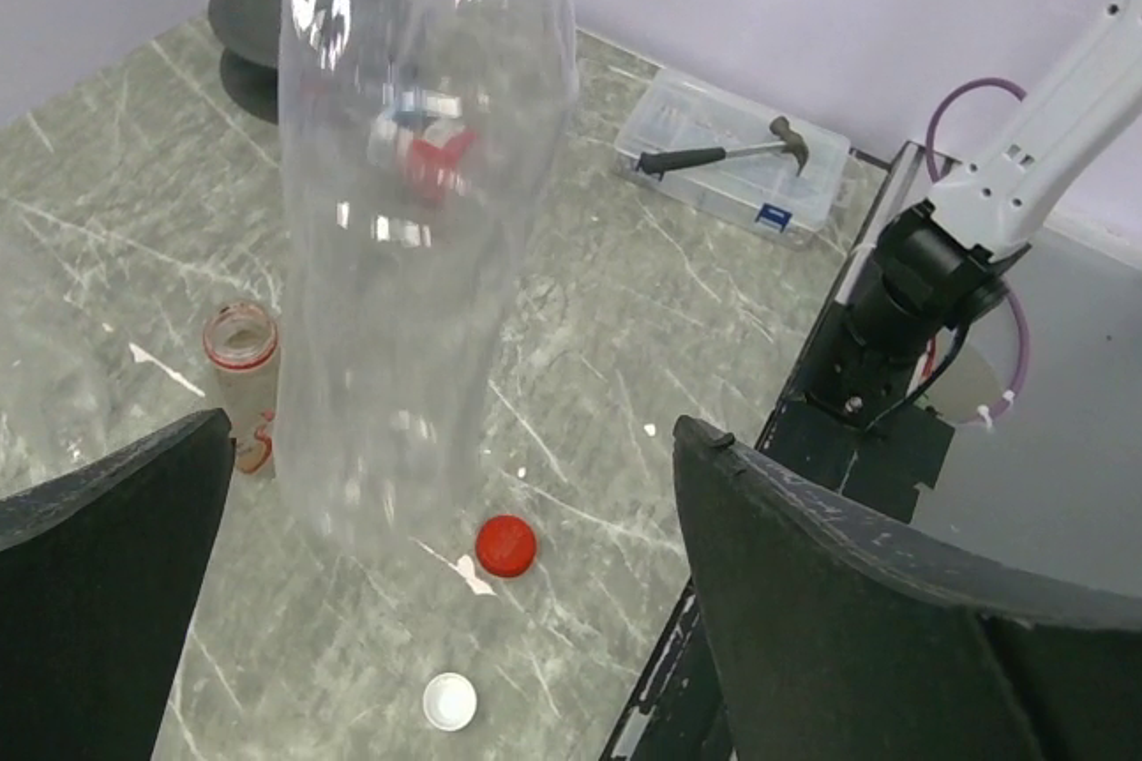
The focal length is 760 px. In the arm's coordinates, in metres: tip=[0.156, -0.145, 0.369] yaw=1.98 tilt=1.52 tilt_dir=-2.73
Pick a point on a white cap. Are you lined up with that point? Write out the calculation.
White cap: pixel (449, 700)
Spot straight below the gripper: (414, 741)
Offset right in the picture ~ 0.019 m
Offset up in the picture ~ 0.021 m
Picture right, in the arm's axes = (cos(yaw), sin(yaw)) = (cos(1.98), sin(1.98)) = (-0.398, 0.917)
Picture up, in the arm's axes = (-sin(yaw), cos(yaw)) = (-0.917, -0.398)
Move = offset right * picture right + offset up * picture up = 0.019 * (-0.398, 0.917) + 0.021 * (-0.917, -0.398) = (-0.027, 0.009) m
New position = tip + move = (0.156, -0.145) + (-0.027, 0.009) = (0.129, -0.136) m
Distance to move = sqrt((-0.027)**2 + 0.009**2) = 0.028 m
Lined up (within 0.02 m)? 0.028 >= 0.02, so no
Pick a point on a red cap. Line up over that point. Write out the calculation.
Red cap: pixel (507, 539)
Spot straight below the gripper: (414, 741)
Offset right in the picture ~ 0.054 m
Offset up in the picture ~ 0.120 m
Picture right, in the arm's axes = (cos(yaw), sin(yaw)) = (cos(1.98), sin(1.98)) = (-0.398, 0.917)
Picture up, in the arm's axes = (-sin(yaw), cos(yaw)) = (-0.917, -0.398)
Move = offset right * picture right + offset up * picture up = 0.054 * (-0.398, 0.917) + 0.120 * (-0.917, -0.398) = (-0.132, 0.002) m
New position = tip + move = (0.156, -0.145) + (-0.132, 0.002) = (0.024, -0.143) m
Distance to move = sqrt((-0.132)**2 + 0.002**2) = 0.132 m
Lined up before the move (within 0.02 m)? 0.132 >= 0.02, so no
